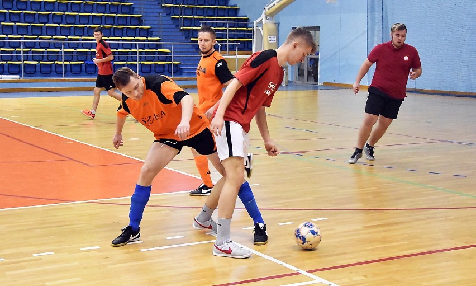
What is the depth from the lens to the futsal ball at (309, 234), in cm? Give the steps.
Opposite edges: (308, 221), (308, 250)
True span across the line of sight ≈ 19.5 cm
Apparent span = 250 − 221 = 29 px
Focal length ≈ 650 px
Distance from the camera = focal length × true span ÷ apparent span = 650 × 19.5 ÷ 29 = 437.1 cm
